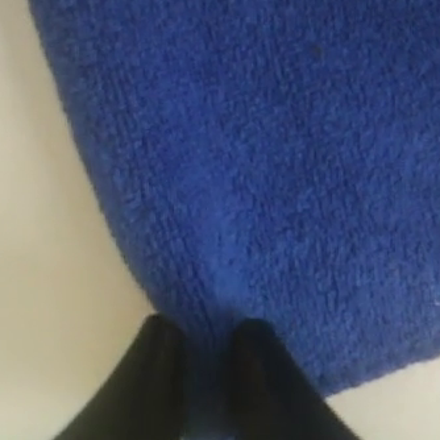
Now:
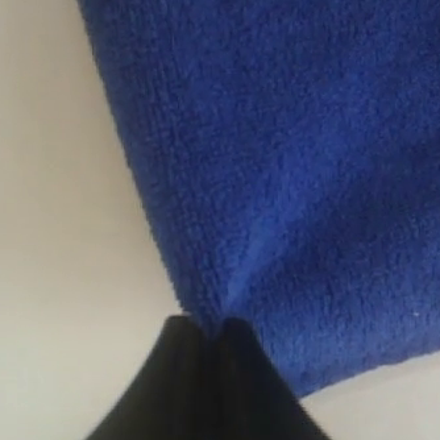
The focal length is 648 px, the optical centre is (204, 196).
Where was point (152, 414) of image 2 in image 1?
on the gripper
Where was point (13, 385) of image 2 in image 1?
out of view
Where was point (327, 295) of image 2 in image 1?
moved
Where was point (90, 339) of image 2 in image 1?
out of view
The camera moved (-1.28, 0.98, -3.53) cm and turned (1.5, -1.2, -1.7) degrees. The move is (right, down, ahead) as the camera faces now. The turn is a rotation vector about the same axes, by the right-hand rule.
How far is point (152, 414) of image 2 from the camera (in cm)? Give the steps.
In image 1: it moves with the camera, so can't triangulate
Estimated depth: about 8.3 cm
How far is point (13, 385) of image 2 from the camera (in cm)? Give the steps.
In image 1: out of view, so can't triangulate
Estimated depth: about 16.8 cm
